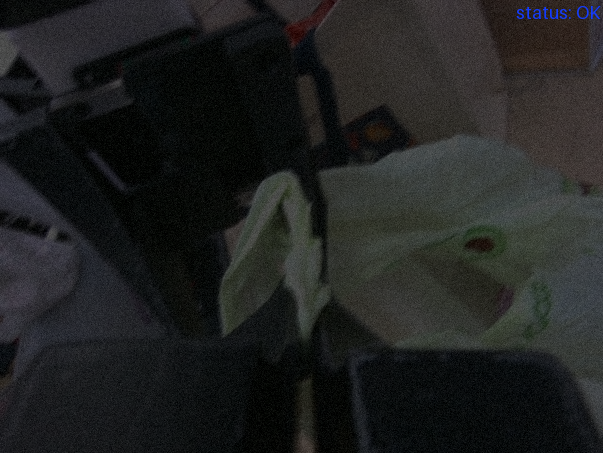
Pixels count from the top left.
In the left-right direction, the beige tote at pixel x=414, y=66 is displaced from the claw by 80 mm to the right.
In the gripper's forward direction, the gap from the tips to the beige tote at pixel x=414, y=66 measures 189 mm.
